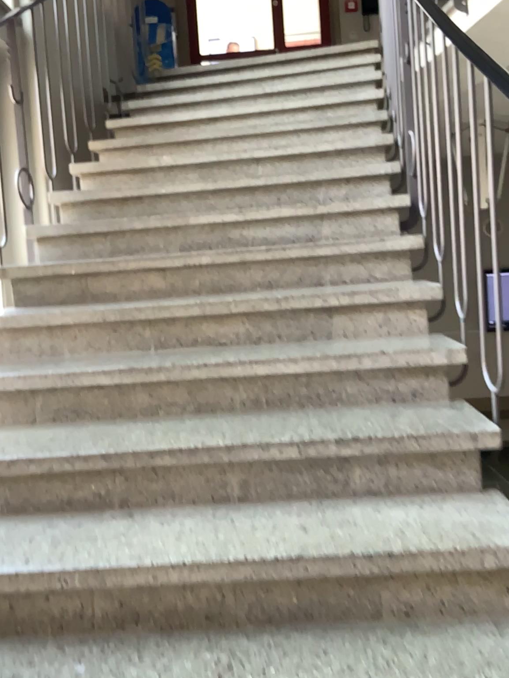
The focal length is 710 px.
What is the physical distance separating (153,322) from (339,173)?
1298 millimetres

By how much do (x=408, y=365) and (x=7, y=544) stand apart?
3.94 feet

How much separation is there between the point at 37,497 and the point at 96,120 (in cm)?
303

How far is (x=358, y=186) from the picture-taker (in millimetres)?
3141

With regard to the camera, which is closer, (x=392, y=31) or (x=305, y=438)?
(x=305, y=438)

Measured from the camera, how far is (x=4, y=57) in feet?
10.3

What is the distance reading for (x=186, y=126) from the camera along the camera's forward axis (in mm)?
3873

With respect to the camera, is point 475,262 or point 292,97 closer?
point 475,262

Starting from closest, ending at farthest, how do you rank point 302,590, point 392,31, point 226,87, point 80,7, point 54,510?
1. point 302,590
2. point 54,510
3. point 392,31
4. point 80,7
5. point 226,87

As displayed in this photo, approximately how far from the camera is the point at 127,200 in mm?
3187

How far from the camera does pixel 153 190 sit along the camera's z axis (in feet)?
10.6

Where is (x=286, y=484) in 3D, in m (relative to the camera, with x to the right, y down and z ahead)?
(0.08, 0.36, 1.78)

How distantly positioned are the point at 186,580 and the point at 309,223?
1716 mm

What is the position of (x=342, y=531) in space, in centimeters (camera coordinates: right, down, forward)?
(20, 43, 162)

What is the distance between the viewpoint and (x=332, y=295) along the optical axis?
2.48 metres

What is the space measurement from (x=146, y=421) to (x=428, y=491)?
756 mm

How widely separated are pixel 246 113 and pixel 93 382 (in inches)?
91.8

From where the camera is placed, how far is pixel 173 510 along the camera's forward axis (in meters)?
1.79

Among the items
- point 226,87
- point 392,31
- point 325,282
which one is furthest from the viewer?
point 226,87

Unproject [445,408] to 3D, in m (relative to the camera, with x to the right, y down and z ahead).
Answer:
(0.51, 0.19, 1.94)

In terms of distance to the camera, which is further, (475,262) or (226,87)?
(226,87)

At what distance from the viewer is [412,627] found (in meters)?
1.45

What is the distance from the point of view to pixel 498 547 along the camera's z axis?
5.02 ft
